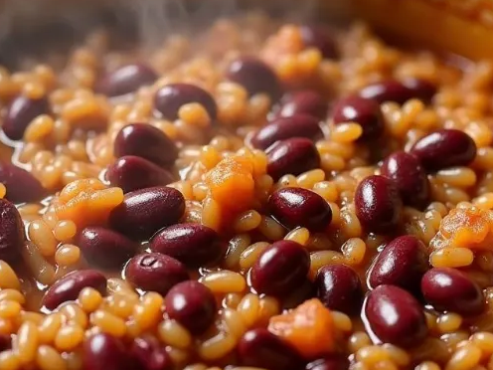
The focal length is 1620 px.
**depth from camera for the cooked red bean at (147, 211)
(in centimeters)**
35.4 cm

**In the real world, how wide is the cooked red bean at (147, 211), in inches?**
0.4 in

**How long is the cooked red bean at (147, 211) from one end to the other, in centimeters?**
1.7 cm

